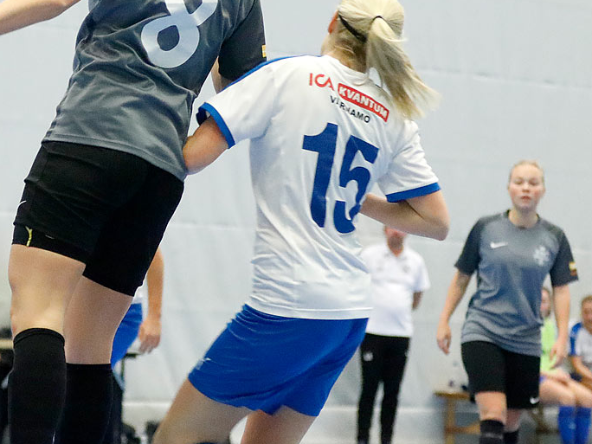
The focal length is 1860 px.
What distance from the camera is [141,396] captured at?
616 inches

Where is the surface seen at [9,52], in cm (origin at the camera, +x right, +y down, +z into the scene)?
(-233, -138, 1494)

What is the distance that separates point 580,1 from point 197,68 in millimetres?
14440

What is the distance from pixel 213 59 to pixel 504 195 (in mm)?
13486

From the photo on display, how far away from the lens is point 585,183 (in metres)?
18.8

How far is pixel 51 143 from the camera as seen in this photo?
14.6 feet

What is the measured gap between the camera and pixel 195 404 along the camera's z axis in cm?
461

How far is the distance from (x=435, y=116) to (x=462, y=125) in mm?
313

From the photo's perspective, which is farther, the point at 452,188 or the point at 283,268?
the point at 452,188

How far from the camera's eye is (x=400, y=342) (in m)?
16.5

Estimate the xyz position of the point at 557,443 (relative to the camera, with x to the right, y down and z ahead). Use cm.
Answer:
(256, 218, 1876)

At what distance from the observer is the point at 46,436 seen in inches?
172

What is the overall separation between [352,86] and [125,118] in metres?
0.60

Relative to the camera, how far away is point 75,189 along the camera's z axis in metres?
4.40

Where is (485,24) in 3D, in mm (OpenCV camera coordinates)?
(1800, -1890, 17997)

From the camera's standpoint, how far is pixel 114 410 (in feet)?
45.9

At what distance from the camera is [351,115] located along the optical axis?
466 cm

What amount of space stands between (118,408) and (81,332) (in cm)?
963

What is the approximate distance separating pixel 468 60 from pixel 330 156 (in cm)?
1339

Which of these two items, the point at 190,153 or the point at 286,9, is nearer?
the point at 190,153
